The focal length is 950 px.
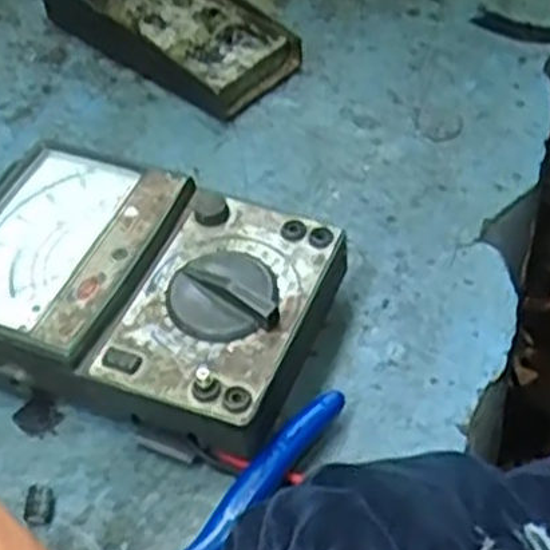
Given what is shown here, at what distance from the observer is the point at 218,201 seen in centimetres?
42.9

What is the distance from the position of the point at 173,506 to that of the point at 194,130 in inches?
8.86

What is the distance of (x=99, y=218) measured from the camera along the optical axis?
0.431 meters

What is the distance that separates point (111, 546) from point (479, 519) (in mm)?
156

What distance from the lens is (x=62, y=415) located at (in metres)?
0.417

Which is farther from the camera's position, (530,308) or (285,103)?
(530,308)

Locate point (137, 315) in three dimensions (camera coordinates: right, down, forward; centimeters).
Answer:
(-5.8, 1.7, 39.8)

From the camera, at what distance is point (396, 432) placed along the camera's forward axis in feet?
1.306

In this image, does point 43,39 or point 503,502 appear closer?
point 503,502

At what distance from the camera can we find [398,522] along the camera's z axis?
261 mm

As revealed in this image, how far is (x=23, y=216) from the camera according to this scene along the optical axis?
1.448ft

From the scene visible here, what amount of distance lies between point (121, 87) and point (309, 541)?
359mm

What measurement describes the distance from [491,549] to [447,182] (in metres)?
0.244

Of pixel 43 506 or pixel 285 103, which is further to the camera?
pixel 285 103

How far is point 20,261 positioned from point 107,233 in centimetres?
4.1

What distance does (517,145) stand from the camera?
1.637 ft

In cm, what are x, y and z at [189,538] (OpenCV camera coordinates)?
(-3.4, 10.3, 37.8)

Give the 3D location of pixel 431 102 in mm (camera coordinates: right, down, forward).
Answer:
(87, -96, 528)

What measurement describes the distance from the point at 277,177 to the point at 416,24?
15.6 cm

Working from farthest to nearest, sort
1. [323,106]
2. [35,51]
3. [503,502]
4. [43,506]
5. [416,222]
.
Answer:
[35,51]
[323,106]
[416,222]
[43,506]
[503,502]

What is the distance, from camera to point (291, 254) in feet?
1.355

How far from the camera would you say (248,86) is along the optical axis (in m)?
0.533

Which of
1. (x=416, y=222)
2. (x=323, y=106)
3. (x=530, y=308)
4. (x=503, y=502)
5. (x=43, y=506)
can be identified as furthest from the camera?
(x=530, y=308)
